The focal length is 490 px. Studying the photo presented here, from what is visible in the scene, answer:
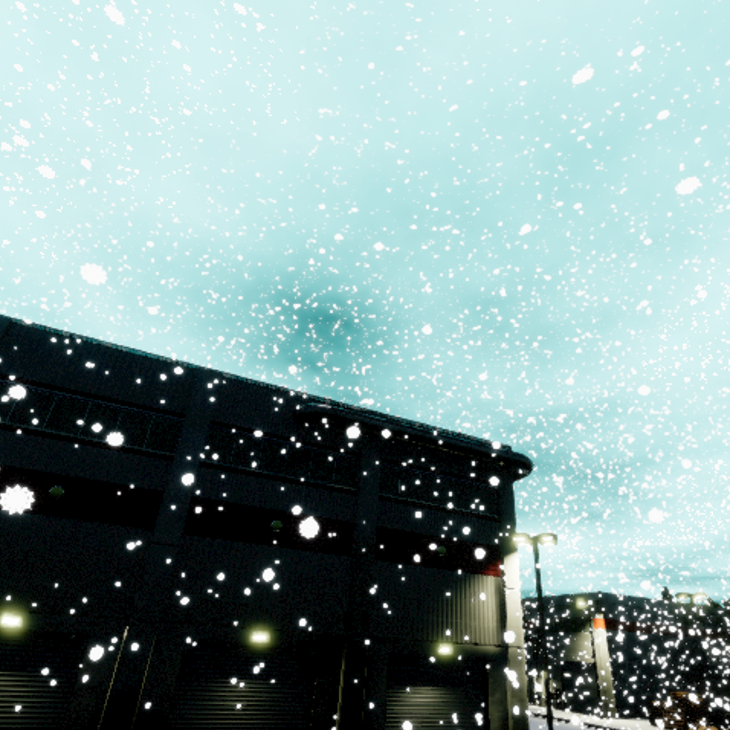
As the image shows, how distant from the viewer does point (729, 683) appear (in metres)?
40.9

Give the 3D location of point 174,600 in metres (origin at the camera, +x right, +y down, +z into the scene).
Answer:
(-6.84, 8.65, 17.78)

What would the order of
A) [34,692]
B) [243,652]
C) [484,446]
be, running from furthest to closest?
[484,446]
[243,652]
[34,692]

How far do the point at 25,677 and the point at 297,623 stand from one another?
343 inches

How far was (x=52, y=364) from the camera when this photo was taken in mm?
19842

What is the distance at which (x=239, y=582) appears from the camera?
1884 centimetres

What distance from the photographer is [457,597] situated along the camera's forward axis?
2201 cm

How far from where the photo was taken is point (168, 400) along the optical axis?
68.7 feet

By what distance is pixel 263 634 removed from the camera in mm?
18200

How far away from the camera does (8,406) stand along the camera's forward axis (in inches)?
736

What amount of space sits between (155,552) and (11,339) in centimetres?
993

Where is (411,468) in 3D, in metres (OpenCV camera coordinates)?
(2.38, 5.29, 24.15)

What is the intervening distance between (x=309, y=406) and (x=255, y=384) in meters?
2.76

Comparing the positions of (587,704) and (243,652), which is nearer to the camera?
(243,652)

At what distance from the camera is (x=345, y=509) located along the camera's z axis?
21.8 metres

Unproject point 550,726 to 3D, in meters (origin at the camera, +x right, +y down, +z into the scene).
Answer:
(8.01, 15.66, 20.02)

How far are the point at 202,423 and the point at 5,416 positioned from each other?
673 centimetres

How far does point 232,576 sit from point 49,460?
792 cm

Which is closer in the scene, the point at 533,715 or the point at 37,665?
the point at 37,665

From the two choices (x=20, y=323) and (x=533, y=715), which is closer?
(x=20, y=323)

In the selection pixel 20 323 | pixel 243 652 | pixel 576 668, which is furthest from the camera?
pixel 576 668

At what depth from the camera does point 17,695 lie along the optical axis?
1536 cm

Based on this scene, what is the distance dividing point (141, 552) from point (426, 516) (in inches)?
486
